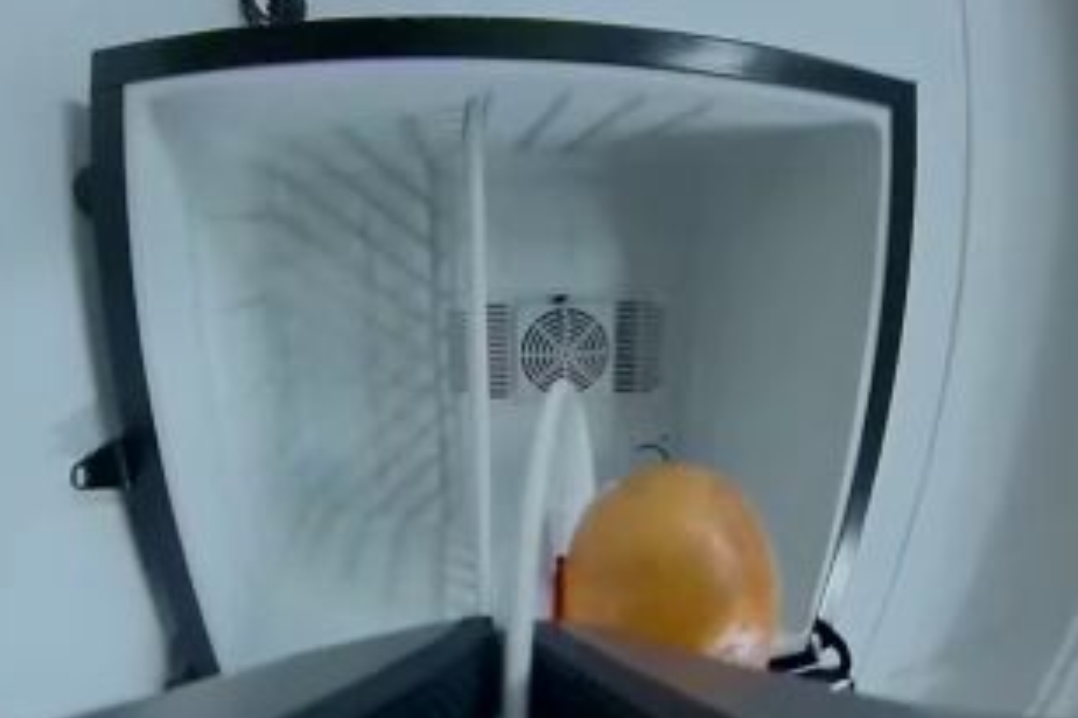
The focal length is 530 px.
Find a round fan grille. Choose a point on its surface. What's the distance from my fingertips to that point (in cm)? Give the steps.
Where the fingertips would meet: pixel (552, 606), depth ≈ 11.0 cm
Round fan grille: pixel (568, 348), depth ≈ 47.7 cm
Ahead = object depth − fingertip depth = 47.7 − 11.0 = 36.7 cm
Right of the fingertips ≈ 4.0 cm
Down from the fingertips ≈ -6.8 cm
Straight-line distance = √(ahead² + right² + down²) = √(36.7² + 4.0² + (-6.8)²) = 37.5 cm
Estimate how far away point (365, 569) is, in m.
0.436
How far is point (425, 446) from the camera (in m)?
0.486
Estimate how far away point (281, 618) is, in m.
0.352
